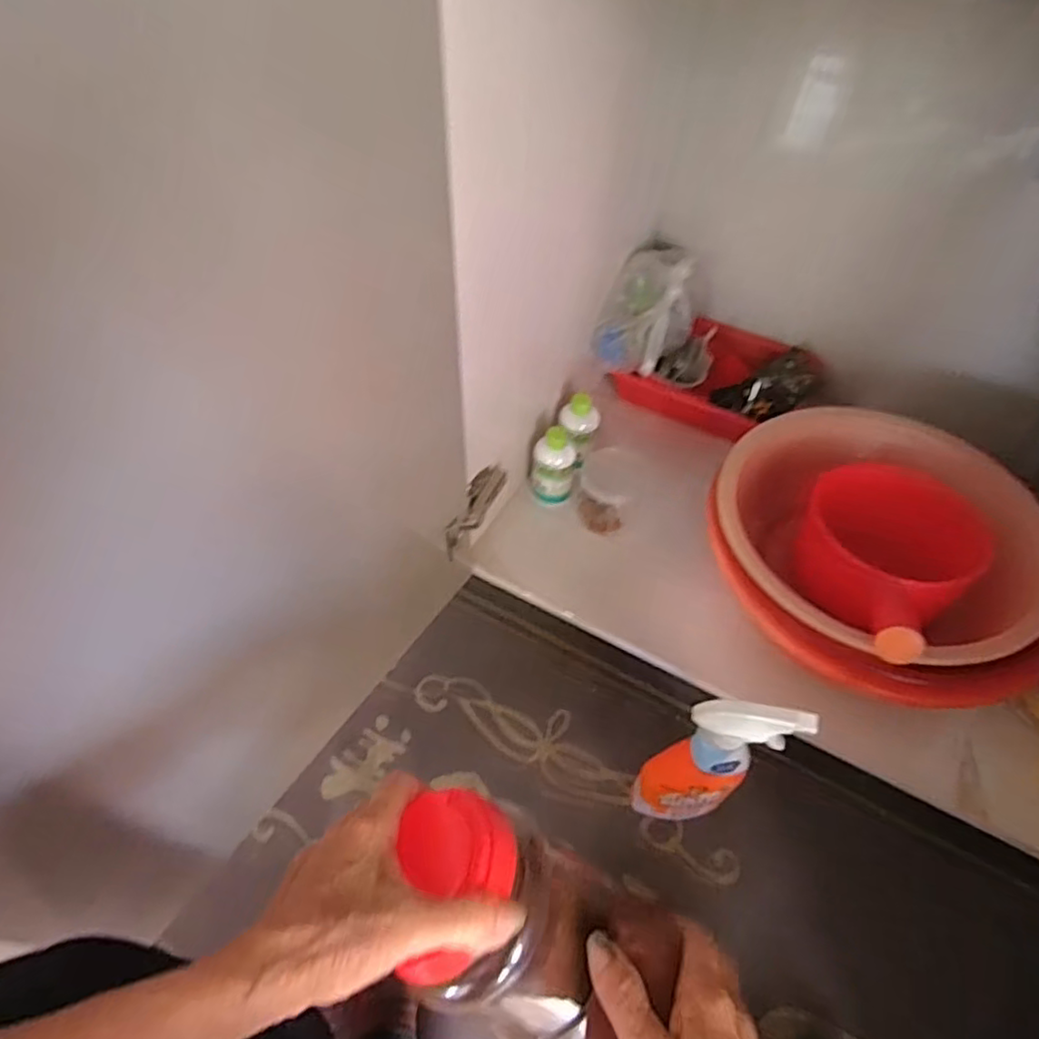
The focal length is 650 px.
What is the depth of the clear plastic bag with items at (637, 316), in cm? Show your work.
Opposite edges: (672, 245), (626, 372)
True span ≈ 19.2 cm
Span in pixels = √((672 − 626)² + (372 − 245)²) = 135 px
Distance = focal length × true span / span in pixels = 650 × 19.2 / 135 = 92.4 cm
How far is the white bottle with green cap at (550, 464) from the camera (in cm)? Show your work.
Opposite edges: (558, 424), (549, 505)
True span ≈ 10.7 cm
Span in pixels = √((558 − 549)² + (505 − 424)²) = 81 px
Distance = focal length × true span / span in pixels = 650 × 10.7 / 81 = 85.9 cm
